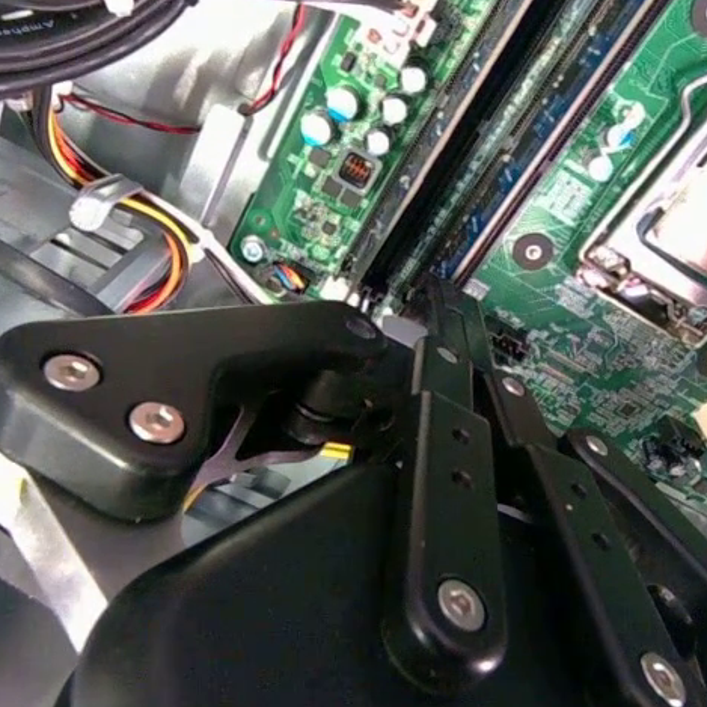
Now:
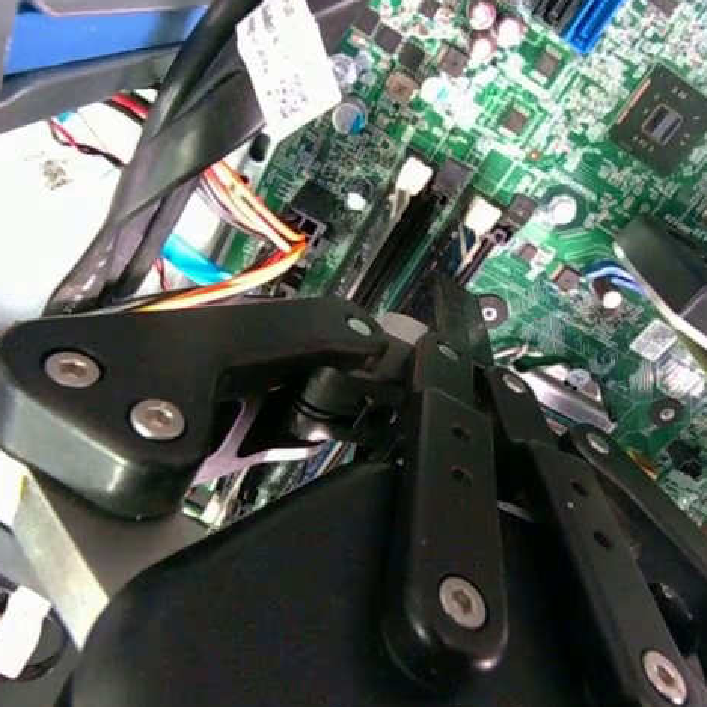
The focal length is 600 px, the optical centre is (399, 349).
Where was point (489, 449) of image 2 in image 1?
on the gripper
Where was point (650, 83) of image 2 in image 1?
out of view
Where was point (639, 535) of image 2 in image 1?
on the gripper
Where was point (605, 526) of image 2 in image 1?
on the gripper
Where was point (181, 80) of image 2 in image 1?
out of view
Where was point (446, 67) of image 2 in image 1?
out of view
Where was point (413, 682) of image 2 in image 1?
on the gripper
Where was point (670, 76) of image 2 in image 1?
out of view
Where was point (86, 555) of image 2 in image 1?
on the gripper
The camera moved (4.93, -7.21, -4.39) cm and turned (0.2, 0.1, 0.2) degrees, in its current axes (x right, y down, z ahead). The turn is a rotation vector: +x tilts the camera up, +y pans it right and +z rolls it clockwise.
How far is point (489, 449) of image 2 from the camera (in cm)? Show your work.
In image 1: it moves with the camera, so can't triangulate
Depth ~ 9.5 cm
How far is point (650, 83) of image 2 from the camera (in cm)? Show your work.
In image 1: out of view, so can't triangulate
Depth ~ 15.3 cm
